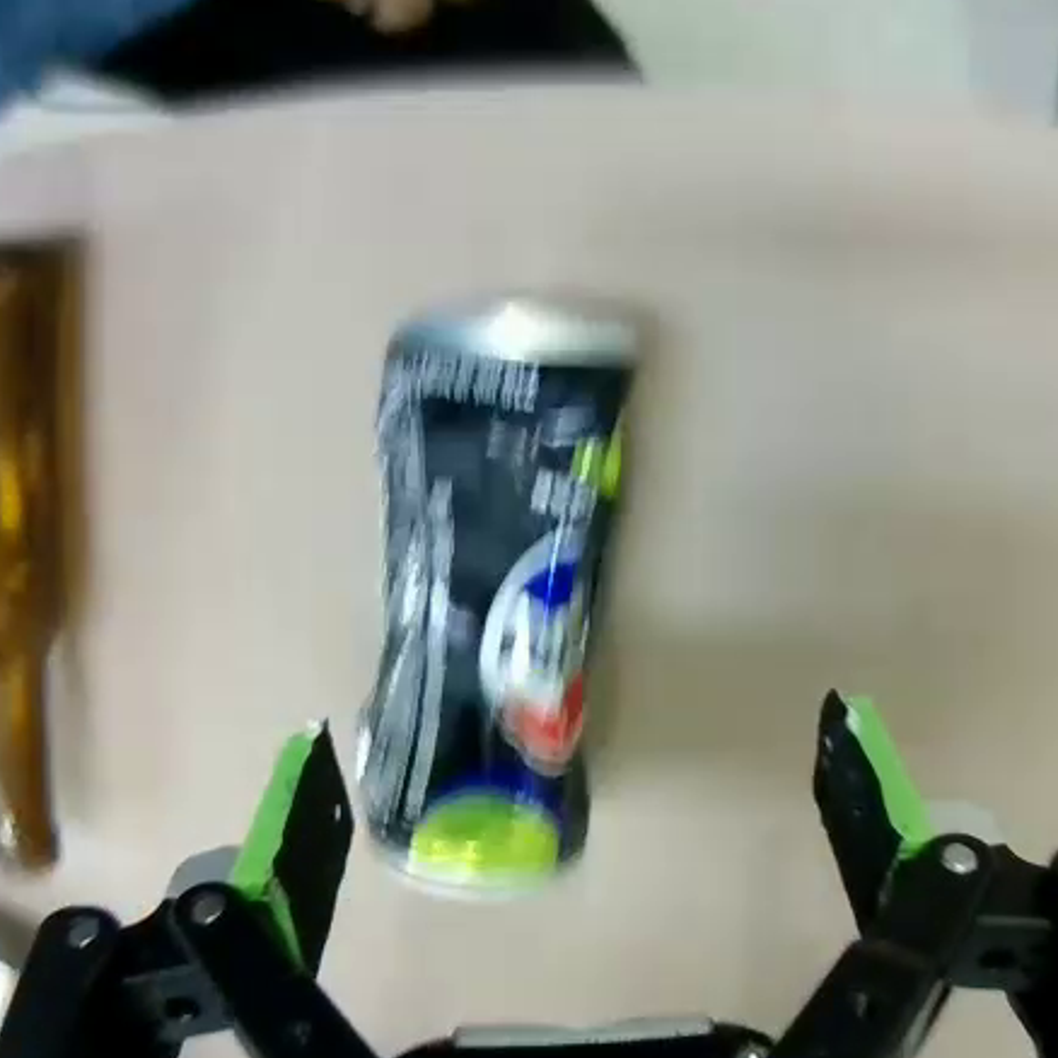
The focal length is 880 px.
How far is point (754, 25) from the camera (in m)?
0.893
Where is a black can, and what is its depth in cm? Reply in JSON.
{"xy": [508, 387], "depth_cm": 15.6}
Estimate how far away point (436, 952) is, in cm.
23.6
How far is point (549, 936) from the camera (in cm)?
22.4
